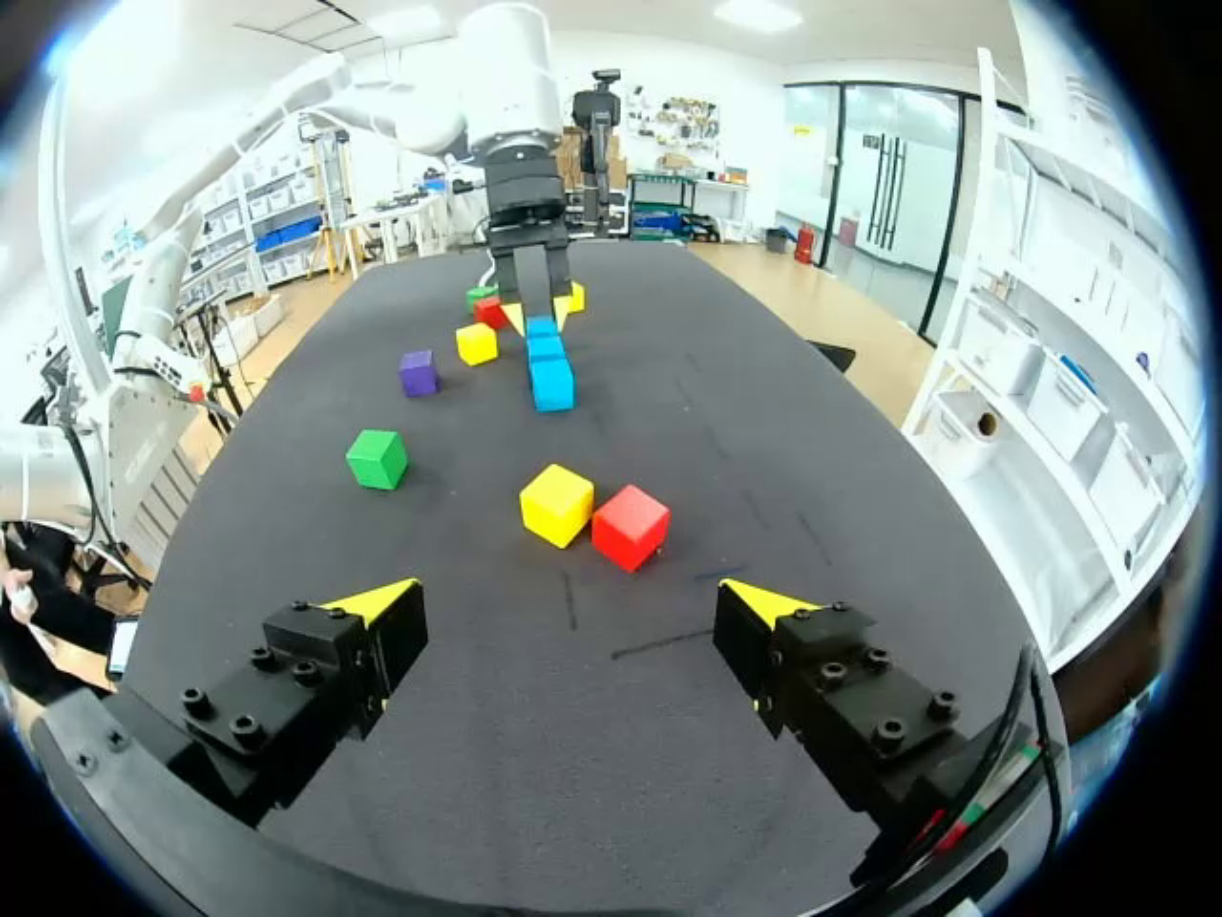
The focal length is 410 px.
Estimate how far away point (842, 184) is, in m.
3.104
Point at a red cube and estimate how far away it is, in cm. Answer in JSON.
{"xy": [631, 524], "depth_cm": 20.3}
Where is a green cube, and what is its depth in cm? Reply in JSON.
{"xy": [379, 453], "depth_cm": 24.3}
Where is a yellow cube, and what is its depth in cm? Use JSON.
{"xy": [558, 501], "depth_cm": 21.6}
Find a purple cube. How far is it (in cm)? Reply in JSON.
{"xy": [417, 371], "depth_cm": 33.0}
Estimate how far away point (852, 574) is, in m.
0.206
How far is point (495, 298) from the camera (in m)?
0.445
